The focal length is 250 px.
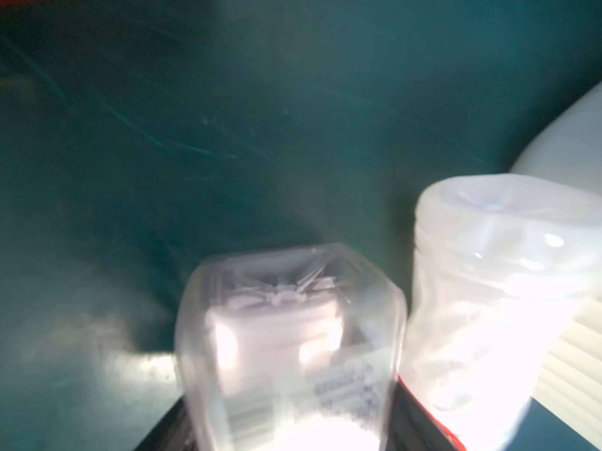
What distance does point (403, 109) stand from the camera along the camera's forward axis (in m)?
0.108

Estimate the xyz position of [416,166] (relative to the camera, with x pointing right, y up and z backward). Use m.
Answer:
(0.052, 0.024, -0.118)

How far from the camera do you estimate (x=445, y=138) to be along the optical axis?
0.121 m

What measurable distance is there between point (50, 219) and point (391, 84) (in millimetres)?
122

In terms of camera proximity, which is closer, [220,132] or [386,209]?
[220,132]

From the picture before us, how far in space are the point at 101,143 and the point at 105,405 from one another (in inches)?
3.54

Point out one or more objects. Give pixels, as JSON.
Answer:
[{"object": "clear square bottle", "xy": [289, 343]}]

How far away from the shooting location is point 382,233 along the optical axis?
12.1cm

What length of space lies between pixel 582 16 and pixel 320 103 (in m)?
0.142

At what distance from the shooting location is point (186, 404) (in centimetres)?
7.6

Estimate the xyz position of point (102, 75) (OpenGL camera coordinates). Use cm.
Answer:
(-5.3, 3.7, -6.9)

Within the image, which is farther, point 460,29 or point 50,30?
point 460,29

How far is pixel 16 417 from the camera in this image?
0.079m

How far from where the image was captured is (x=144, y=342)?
0.090m

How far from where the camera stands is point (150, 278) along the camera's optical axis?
0.085 meters

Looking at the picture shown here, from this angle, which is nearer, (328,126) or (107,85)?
(107,85)

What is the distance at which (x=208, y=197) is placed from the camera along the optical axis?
0.087m

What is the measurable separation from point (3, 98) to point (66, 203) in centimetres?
2.6
